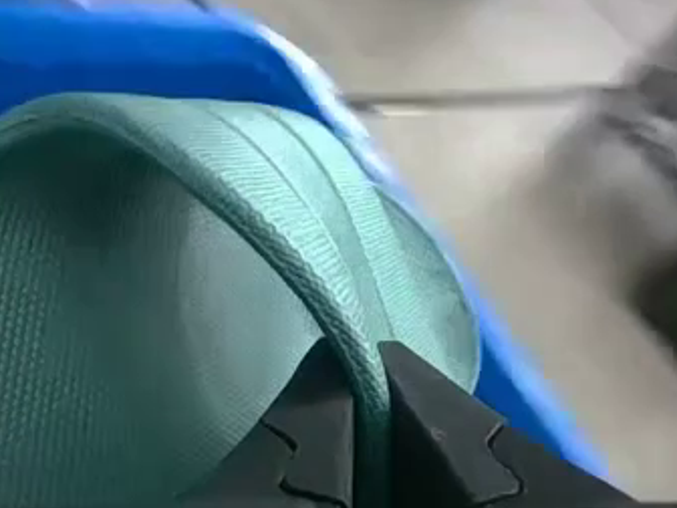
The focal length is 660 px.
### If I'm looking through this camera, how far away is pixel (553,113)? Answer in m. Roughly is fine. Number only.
3.3

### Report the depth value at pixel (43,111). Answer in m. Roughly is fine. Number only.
0.1

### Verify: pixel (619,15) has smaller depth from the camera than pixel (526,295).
no

